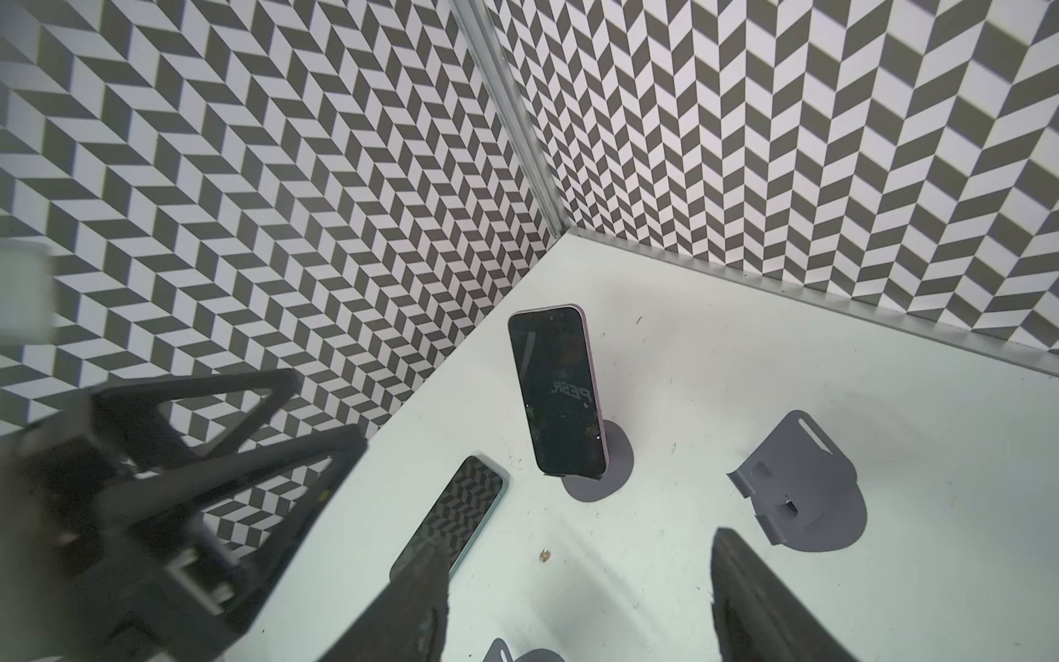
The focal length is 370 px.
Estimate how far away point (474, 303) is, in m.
0.694
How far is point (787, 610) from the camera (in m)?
0.067
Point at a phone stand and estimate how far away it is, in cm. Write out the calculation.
Location: (796, 479)
Opposite edges: (760, 445), (849, 545)
Size in the image = √((849 − 760)² + (545 − 445)²) = 134 px
Physical size ≈ 10.6 cm
Distance from the camera = focal length × physical size / size in the image = 370 × 10.6 / 134 = 29.3 cm
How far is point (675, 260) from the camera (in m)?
0.539
